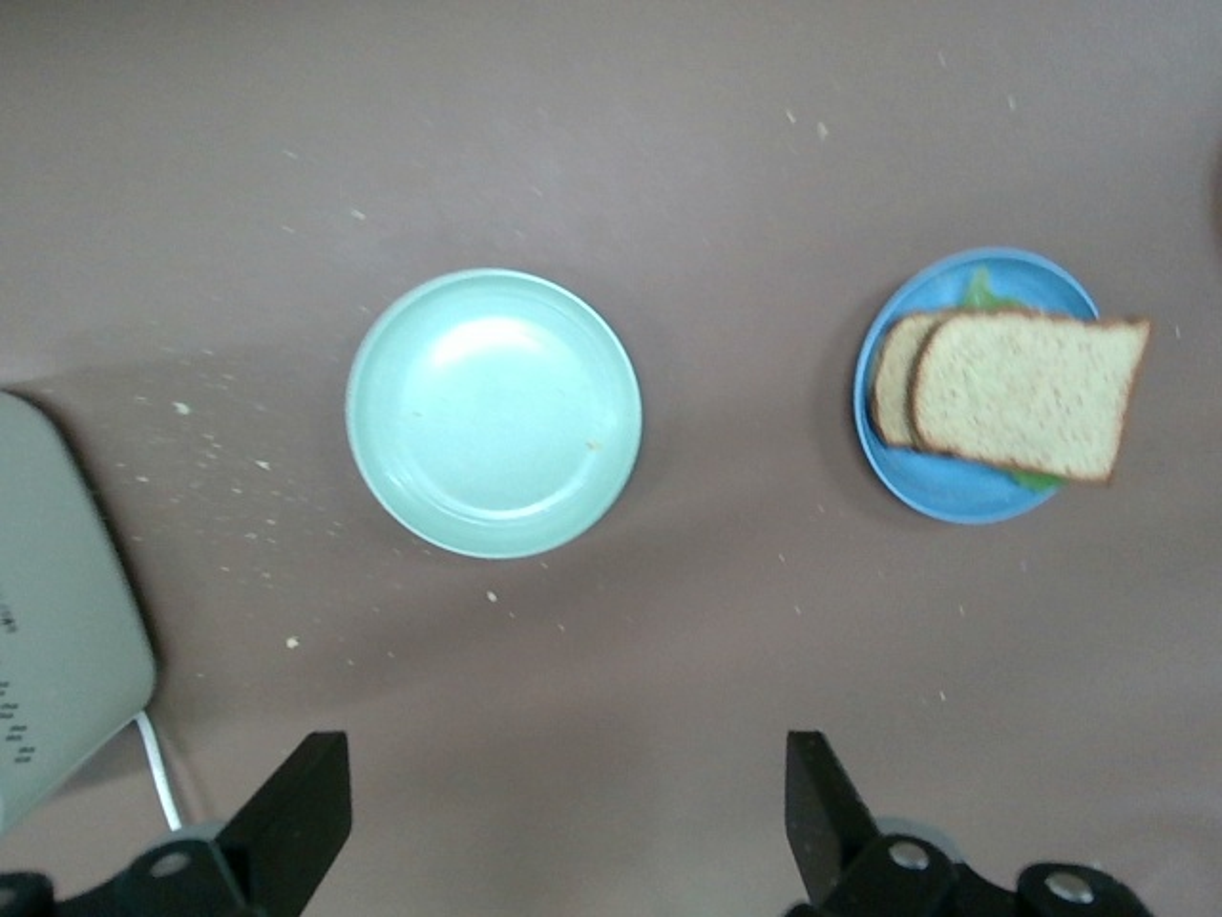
Give me the width of the sandwich, please.
A. 16.0cm
B. 7.2cm
C. 4.8cm
D. 10.7cm
Answer: D. 10.7cm
Could you estimate how far the blue plate is from the camera?
A. 56.1cm
B. 36.2cm
Answer: A. 56.1cm
Please tell me the depth of the sandwich as seen from the camera.
A. 49.8cm
B. 30.4cm
Answer: A. 49.8cm
